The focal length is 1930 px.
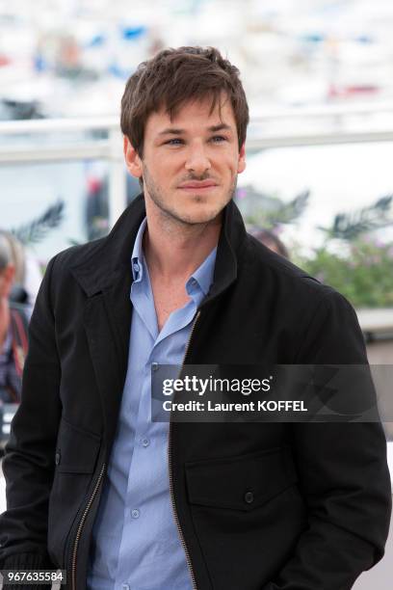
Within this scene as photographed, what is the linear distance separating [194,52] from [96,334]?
0.50 m

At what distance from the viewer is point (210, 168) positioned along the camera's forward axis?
300 cm

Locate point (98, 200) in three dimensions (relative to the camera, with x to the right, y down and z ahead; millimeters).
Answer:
(-407, -395, 8023)

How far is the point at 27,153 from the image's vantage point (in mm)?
7945

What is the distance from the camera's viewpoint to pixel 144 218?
3437 mm

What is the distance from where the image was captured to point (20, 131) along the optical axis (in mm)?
7434

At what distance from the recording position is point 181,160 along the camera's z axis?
3.03 m

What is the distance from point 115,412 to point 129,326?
17 centimetres

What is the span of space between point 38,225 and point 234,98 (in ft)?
18.1

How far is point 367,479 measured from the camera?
292 cm

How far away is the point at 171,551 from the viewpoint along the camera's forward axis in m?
2.95

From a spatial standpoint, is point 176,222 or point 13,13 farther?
point 13,13

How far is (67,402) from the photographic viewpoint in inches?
126

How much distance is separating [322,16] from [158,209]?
47.8ft

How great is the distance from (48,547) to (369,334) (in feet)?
20.7

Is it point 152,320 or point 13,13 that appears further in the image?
point 13,13

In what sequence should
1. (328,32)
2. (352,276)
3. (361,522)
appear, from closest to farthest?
(361,522) < (352,276) < (328,32)

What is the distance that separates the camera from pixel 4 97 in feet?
49.0

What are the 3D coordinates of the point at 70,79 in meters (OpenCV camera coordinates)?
(-1.13, -1.93, 17.28)

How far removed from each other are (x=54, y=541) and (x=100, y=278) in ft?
1.47

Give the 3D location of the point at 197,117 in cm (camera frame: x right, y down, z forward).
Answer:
(0, -28, 302)

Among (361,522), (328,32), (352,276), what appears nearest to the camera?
(361,522)

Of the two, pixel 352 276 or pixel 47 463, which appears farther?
pixel 352 276
